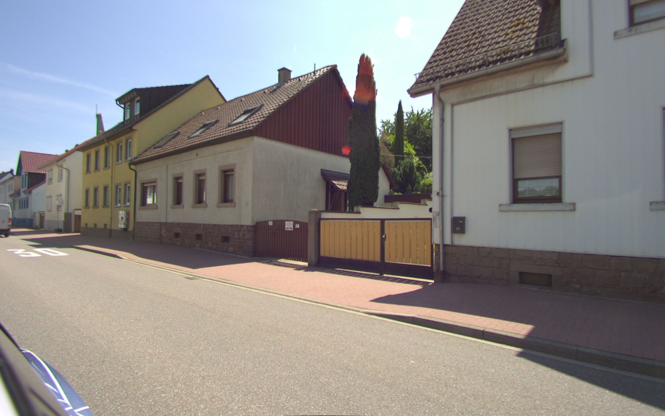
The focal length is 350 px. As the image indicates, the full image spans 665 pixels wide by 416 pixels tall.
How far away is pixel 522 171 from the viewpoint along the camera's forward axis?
23.9ft

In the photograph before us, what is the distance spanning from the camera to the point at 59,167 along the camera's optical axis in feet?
104

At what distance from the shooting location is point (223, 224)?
563 inches

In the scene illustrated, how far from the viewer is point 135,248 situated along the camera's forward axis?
54.0 ft

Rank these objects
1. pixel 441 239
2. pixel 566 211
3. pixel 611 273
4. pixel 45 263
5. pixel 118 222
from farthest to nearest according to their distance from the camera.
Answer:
1. pixel 118 222
2. pixel 45 263
3. pixel 441 239
4. pixel 566 211
5. pixel 611 273

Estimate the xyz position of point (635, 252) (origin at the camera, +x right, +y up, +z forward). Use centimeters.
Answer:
(528, -76, 593)

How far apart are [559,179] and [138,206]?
2073cm

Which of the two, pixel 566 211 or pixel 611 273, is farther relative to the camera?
pixel 566 211

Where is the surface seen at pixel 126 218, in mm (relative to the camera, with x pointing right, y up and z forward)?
(-12331, -682, 21246)

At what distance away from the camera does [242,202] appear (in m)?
13.4

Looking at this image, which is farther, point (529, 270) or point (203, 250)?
point (203, 250)

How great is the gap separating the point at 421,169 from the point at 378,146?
64.4 ft

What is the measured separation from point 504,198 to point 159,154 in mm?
16908

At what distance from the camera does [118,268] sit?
10.9 metres

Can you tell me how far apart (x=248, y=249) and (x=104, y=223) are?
16979mm

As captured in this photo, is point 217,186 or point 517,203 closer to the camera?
point 517,203

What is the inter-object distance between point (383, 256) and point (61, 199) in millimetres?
35465

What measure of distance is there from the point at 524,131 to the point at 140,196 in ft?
65.4

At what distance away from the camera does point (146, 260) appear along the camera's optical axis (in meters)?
12.7

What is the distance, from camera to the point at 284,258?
11.9 m

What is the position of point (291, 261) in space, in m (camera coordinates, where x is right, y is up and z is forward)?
(-1.20, -1.79, 11.66)

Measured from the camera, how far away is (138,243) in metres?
19.1

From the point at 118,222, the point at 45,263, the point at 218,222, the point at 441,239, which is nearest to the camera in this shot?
the point at 441,239
